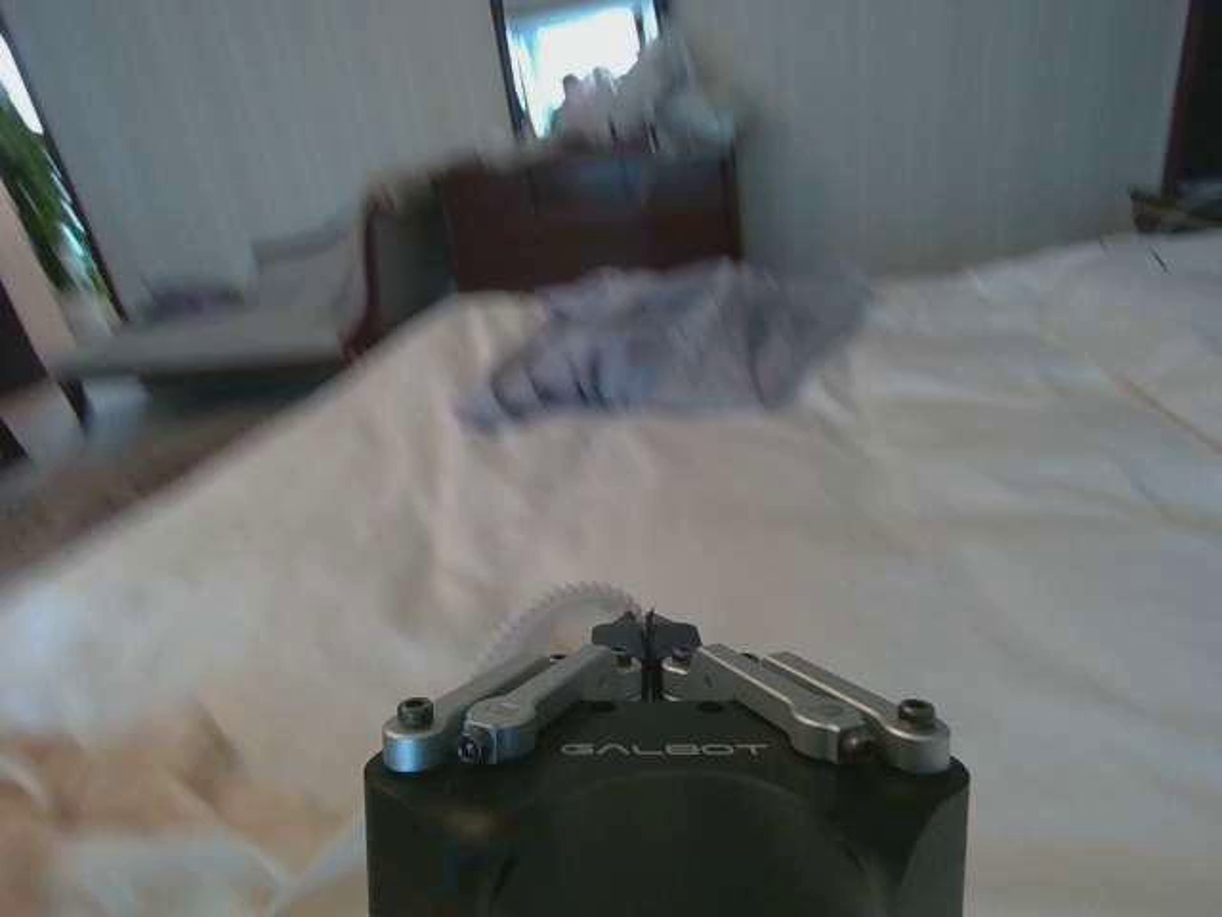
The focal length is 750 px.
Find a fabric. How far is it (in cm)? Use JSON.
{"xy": [711, 335], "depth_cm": 94.8}
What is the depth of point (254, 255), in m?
3.739
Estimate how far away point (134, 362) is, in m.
3.232
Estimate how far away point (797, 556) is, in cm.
56.7
